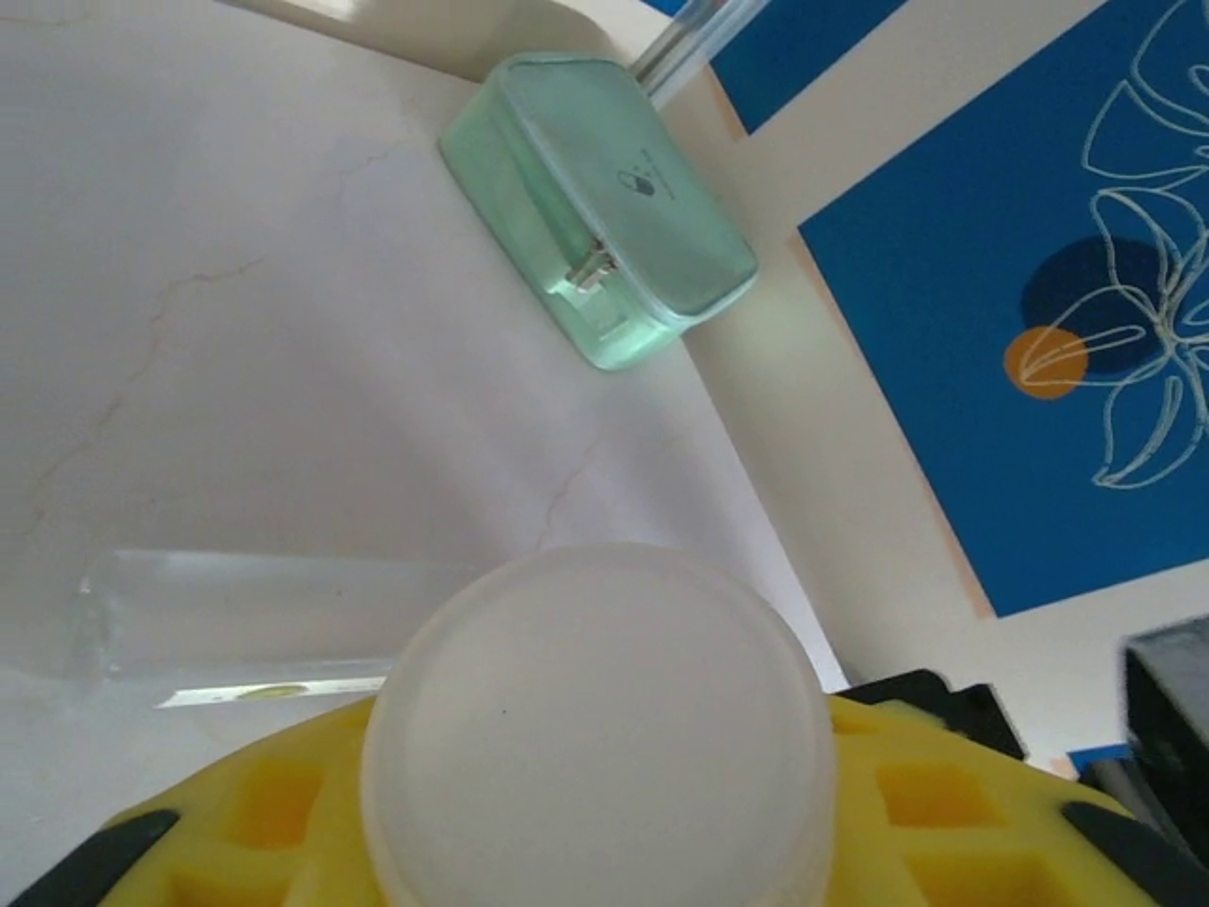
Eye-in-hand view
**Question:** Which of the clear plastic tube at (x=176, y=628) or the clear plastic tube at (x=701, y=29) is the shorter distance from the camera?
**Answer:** the clear plastic tube at (x=176, y=628)

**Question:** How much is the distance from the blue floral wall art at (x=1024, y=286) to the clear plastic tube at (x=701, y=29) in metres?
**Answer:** 0.410 m

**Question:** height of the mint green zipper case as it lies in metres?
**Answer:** 0.093 m

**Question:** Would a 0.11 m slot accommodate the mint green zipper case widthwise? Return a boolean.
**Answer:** false

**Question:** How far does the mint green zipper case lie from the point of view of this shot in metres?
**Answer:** 0.566 m

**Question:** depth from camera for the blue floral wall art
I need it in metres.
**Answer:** 0.620 m

